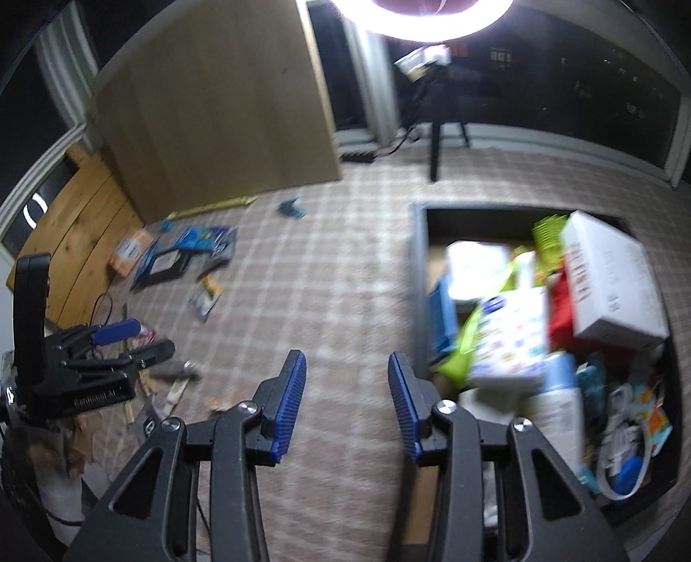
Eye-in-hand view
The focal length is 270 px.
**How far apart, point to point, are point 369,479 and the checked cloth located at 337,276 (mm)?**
218 mm

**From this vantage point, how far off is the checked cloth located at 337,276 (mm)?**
310 mm

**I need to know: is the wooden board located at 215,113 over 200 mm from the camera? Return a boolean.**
true

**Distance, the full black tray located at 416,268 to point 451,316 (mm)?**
54 mm

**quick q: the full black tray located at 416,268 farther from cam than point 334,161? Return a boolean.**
false

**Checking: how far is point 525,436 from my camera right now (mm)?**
57 mm

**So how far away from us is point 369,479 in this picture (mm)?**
184 mm

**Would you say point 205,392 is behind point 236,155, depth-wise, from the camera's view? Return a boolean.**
false

